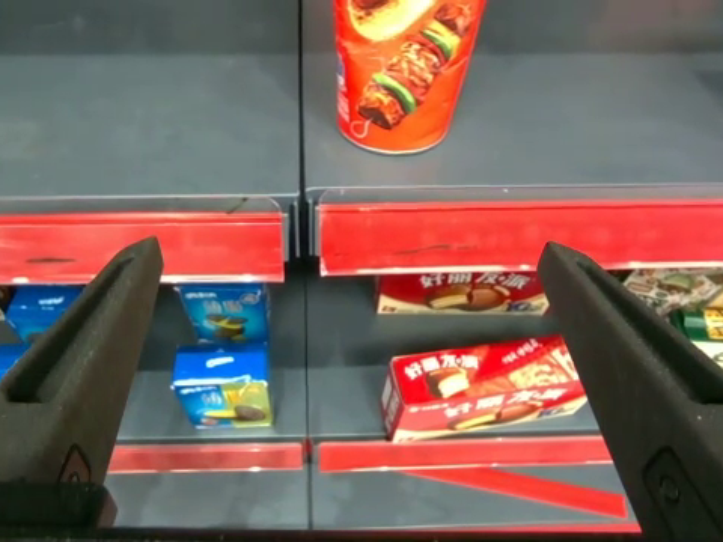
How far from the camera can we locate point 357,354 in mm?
660

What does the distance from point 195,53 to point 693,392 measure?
1.147 ft

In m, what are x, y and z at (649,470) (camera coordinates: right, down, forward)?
(0.049, 0.034, 0.089)

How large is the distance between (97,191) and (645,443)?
275 millimetres

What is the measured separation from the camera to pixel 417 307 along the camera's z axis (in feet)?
2.226

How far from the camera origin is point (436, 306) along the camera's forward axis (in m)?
0.677

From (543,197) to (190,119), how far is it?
0.219 meters

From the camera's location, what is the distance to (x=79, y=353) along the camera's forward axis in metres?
0.082

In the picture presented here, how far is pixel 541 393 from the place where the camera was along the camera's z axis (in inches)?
21.65

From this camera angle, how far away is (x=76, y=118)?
0.294 m

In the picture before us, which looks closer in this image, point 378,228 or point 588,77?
point 378,228

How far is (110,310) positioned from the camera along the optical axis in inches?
3.57

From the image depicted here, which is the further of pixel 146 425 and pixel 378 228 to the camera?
pixel 146 425

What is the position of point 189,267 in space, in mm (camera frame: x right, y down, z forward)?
(-101, -2, 282)

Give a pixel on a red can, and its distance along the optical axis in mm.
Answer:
(408,68), 269 mm

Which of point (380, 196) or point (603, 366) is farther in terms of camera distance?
point (380, 196)

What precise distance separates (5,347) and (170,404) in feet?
0.648

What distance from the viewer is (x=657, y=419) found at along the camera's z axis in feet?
0.284
